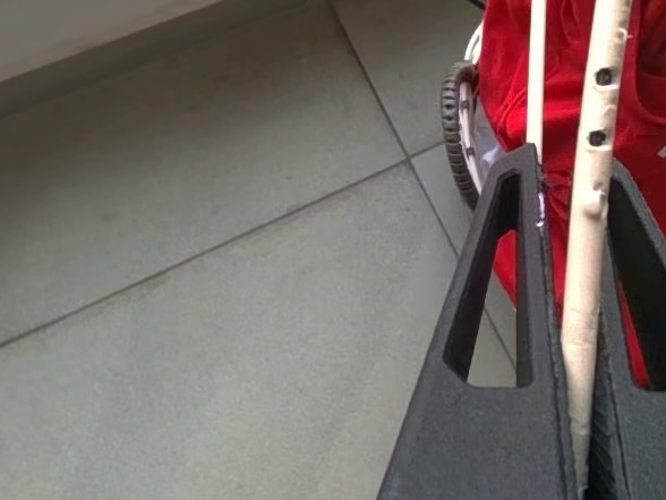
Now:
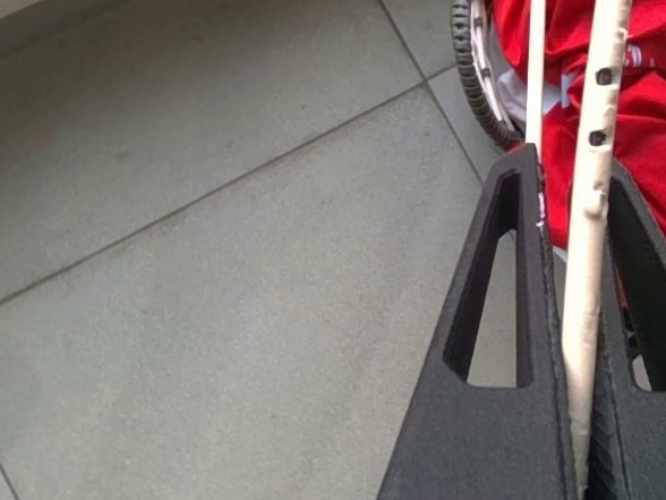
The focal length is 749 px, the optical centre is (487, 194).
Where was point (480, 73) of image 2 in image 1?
[465, 151]
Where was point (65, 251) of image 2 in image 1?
[41, 309]
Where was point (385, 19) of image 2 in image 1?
[373, 99]
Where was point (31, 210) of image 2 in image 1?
[11, 267]
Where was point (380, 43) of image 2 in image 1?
[366, 121]
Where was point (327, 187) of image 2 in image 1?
[308, 257]
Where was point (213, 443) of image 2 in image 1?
out of view
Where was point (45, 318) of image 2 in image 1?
[15, 376]
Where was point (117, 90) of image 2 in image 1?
[108, 154]
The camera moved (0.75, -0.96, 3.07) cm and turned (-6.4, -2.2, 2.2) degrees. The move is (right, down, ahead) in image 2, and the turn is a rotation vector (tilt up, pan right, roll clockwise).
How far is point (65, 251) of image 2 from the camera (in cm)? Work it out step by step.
Match in image 1: (41, 309)
Lens distortion: small
Corrected for the turn = (41, 309) rotated by (6.4, 2.2, -2.2) degrees = (87, 239)
Parallax in x = 87 - 65 = 22 px
Pixels from centre = 87 - 487 = -400 px
Depth = (focal length * move right - pixels from centre * move ahead) / parallax = (749 * 0.75 - (-400) * 3.07) / 22 = (561.75 - (-1228)) / 22 = 1789.75 / 22 = 81.4 cm
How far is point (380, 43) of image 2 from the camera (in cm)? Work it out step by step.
Match in image 1: (366, 121)
Lens distortion: small
Corrected for the turn = (366, 121) rotated by (6.4, 2.2, -2.2) degrees = (389, 40)
Parallax in x = 389 - 380 = 9 px, too small to triangulate
Estimated depth ~ 88.5 cm
